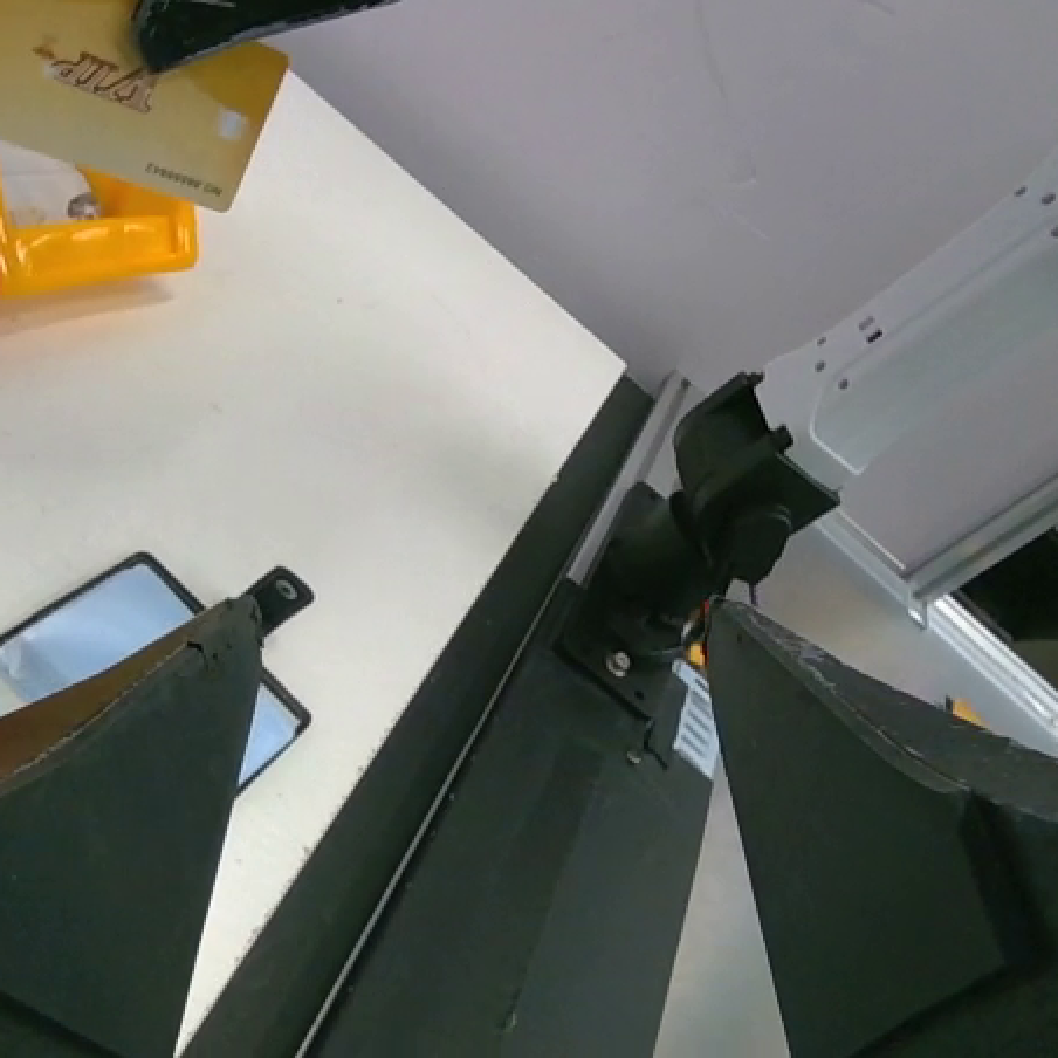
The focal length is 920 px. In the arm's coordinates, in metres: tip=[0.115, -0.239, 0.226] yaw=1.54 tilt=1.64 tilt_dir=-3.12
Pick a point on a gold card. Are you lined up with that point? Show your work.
Gold card: at (50, 76)
Going straight down, the gripper lands at: (88, 984)
Gap right in the image ≈ -0.113 m
Gap up in the image ≈ 0.170 m
Image right, in the arm's axes = (cos(yaw), sin(yaw)) = (cos(1.54), sin(1.54)) = (0.031, 1.000)
Image up, in the arm's axes = (-sin(yaw), cos(yaw)) = (-1.000, 0.031)
Move = gap right × image right + gap up × image up = -0.113 × (0.031, 1.000) + 0.170 × (-1.000, 0.031) = (-0.174, -0.108) m
Goal = tip + move = (0.115, -0.239) + (-0.174, -0.108) = (-0.059, -0.347) m
Length of the move = √((-0.174)² + (-0.108)²) = 0.205 m
Lined up (within 0.02 m)? 0.205 ≥ 0.02, so no
